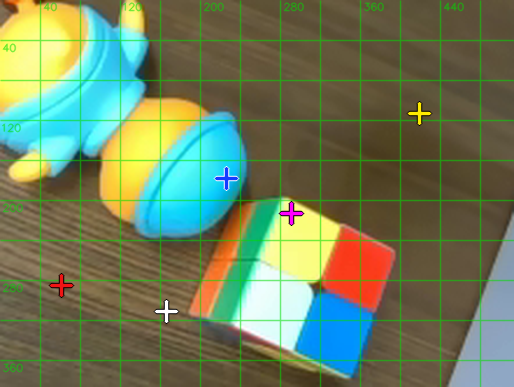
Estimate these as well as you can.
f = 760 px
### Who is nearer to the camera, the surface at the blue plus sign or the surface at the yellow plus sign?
The closer one is the surface at the blue plus sign.

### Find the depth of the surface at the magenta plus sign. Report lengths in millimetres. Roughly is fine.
Maybe 272 mm.

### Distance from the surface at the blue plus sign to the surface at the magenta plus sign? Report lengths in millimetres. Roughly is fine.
It's about 26 mm.

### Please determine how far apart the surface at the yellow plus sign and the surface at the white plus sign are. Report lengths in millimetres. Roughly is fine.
Estimated: 149 mm.

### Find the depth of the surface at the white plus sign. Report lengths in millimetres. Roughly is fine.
Roughly 301 mm from the viewpoint.

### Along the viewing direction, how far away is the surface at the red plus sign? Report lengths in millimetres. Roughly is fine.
That's 286 mm.

